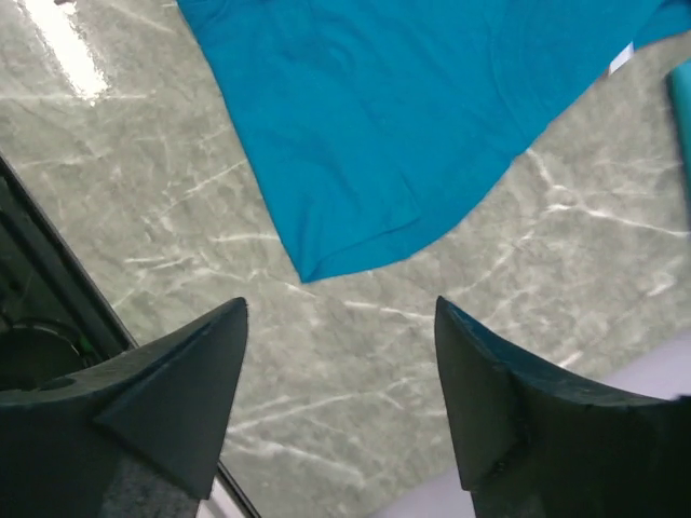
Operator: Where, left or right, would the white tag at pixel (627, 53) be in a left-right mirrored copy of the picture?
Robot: left
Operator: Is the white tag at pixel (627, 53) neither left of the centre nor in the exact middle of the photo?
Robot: yes
